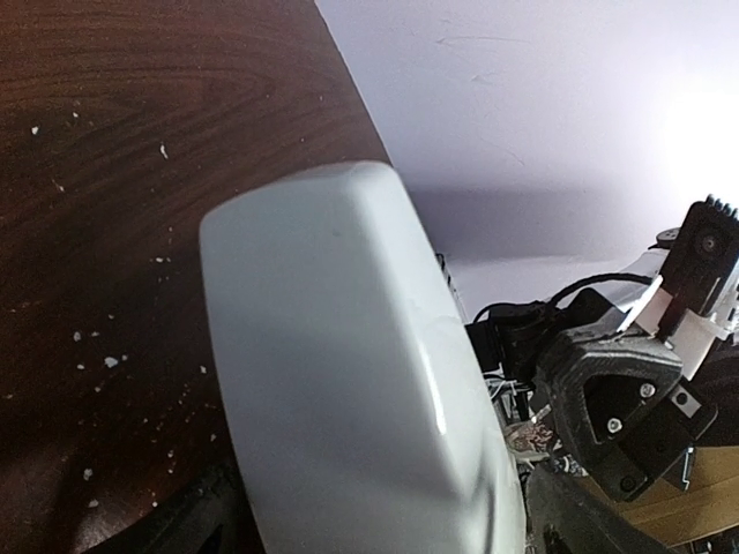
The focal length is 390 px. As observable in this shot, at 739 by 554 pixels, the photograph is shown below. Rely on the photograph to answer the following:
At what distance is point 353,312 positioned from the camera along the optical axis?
0.229ft

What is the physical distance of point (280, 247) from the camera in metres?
0.072

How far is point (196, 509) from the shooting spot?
0.230ft

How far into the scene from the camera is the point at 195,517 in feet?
0.227

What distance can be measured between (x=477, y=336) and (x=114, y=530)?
1.305 feet

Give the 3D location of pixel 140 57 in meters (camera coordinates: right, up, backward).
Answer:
(-0.122, 0.118, -0.148)

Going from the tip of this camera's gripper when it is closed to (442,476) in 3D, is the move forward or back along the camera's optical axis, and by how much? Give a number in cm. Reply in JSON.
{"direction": "back", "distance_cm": 2.6}

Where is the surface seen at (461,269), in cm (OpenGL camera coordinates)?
(13.7, 3.3, -64.9)

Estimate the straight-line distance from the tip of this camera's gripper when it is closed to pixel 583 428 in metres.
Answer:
0.088

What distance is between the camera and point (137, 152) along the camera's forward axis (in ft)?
0.466

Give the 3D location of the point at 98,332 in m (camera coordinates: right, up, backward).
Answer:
(-0.098, -0.015, -0.110)

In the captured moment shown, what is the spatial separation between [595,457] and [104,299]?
8.23 inches

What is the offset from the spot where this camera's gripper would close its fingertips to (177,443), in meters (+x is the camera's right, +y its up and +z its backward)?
(-0.079, -0.007, -0.034)

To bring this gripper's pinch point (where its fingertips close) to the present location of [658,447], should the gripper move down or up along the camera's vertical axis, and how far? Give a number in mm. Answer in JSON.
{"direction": "down", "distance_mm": 22}

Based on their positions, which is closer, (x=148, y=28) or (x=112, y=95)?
(x=112, y=95)

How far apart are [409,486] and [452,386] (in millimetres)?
22

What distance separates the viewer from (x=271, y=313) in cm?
7.3

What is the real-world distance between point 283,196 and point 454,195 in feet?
1.793

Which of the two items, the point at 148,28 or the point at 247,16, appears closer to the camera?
the point at 148,28

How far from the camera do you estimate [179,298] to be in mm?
150

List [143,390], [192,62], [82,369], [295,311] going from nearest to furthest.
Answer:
[295,311], [82,369], [143,390], [192,62]

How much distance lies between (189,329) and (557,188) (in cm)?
56.1

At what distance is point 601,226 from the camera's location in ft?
1.836

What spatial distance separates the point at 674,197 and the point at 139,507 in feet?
2.410

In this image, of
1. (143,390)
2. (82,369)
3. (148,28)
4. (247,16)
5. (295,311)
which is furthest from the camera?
(247,16)

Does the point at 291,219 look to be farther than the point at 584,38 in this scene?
No

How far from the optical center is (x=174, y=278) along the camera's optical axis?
0.149m
